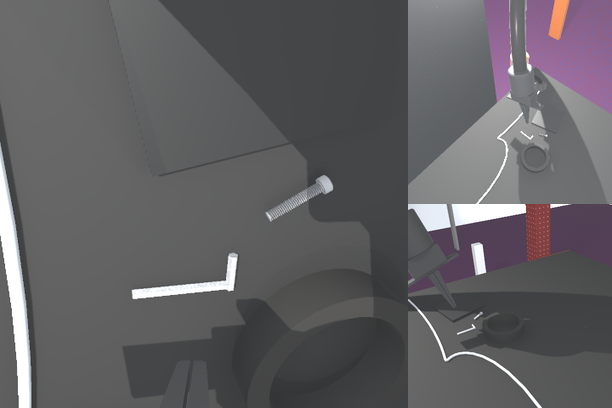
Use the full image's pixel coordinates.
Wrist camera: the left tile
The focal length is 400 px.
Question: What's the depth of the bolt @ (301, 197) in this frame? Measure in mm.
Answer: approximately 174 mm

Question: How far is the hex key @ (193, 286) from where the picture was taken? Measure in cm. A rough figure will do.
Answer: approximately 18 cm

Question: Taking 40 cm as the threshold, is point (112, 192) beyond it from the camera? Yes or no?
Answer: no

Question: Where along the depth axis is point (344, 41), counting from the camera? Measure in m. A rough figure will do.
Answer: approximately 0.15 m

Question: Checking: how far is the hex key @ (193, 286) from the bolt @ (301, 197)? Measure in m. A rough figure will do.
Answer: approximately 0.06 m

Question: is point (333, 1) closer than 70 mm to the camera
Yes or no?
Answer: no

